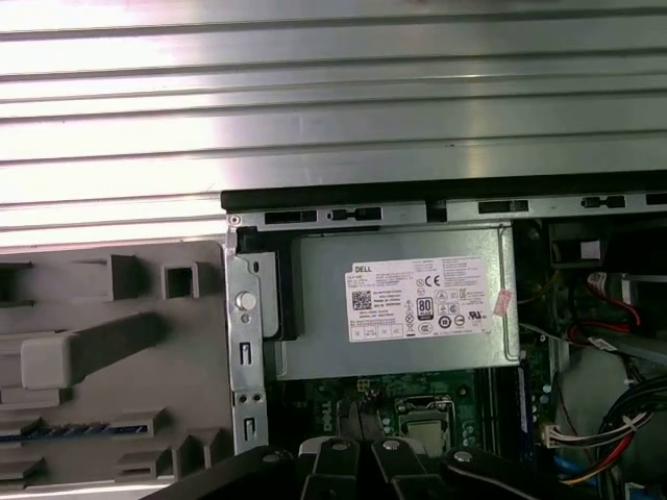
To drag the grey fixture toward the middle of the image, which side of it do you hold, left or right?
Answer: Right
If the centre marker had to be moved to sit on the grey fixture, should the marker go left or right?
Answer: Left
